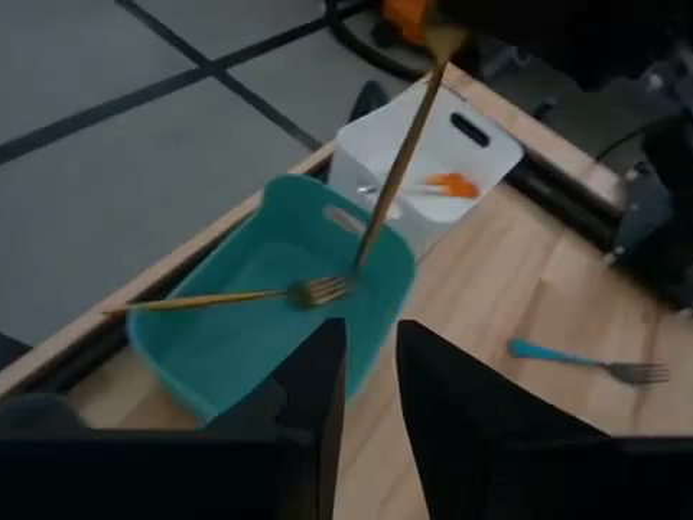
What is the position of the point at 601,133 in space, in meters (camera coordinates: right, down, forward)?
(1.353, -0.672, 2.501)

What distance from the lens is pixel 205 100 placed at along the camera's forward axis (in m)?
1.769

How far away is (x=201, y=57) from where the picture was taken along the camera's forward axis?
1917 millimetres

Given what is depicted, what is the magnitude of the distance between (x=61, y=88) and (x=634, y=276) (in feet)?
5.802

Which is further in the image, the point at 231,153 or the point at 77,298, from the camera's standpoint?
the point at 231,153

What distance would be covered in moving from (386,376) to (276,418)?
0.352 meters

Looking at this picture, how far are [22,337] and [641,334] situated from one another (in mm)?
1233

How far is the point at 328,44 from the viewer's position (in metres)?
2.279

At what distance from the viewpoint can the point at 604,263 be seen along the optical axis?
0.580 metres

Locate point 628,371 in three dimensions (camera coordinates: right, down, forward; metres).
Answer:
(0.294, 0.116, 0.488)

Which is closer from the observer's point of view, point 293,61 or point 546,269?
point 546,269

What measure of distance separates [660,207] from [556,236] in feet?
0.450

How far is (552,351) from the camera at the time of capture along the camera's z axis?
0.470 meters

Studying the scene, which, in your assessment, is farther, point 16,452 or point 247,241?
point 247,241

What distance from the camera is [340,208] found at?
0.402 meters

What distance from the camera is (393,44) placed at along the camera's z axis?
7.959 ft

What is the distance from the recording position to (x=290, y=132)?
1806 millimetres
